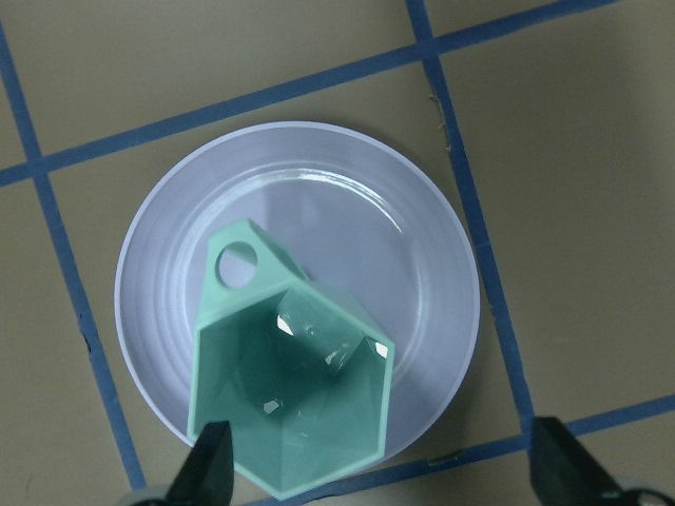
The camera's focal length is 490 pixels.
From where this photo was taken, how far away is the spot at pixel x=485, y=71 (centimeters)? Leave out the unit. 28.0
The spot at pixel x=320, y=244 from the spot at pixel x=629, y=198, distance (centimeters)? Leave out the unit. 18.0
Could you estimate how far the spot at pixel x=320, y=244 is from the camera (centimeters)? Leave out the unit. 28.5
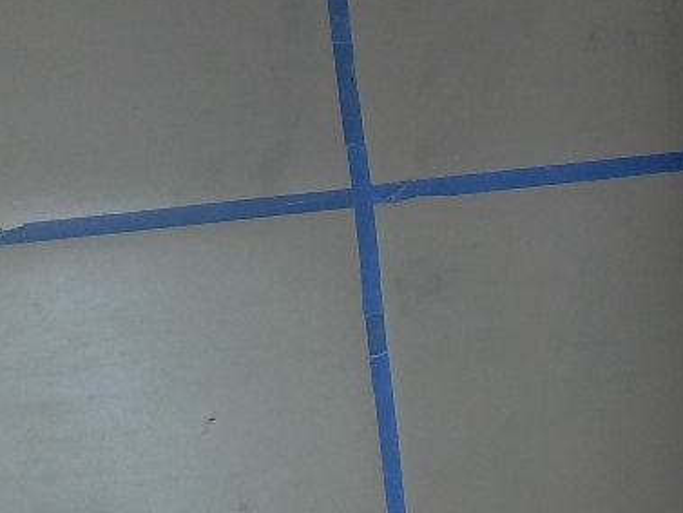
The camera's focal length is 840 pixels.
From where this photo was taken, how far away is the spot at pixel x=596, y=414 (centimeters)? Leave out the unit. 44.3
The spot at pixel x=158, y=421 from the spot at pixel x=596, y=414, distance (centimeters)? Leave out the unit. 23.6
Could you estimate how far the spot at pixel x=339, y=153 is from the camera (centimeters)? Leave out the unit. 43.5
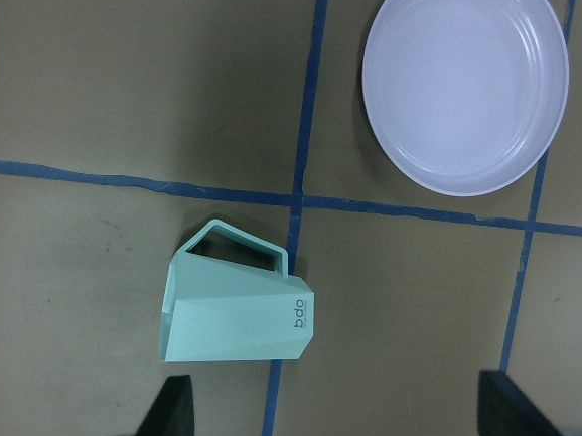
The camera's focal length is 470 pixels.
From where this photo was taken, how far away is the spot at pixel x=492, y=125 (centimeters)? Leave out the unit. 43.0
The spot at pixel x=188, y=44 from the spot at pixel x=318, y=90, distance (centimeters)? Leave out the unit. 10.9
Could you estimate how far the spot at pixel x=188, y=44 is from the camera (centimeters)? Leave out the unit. 36.0
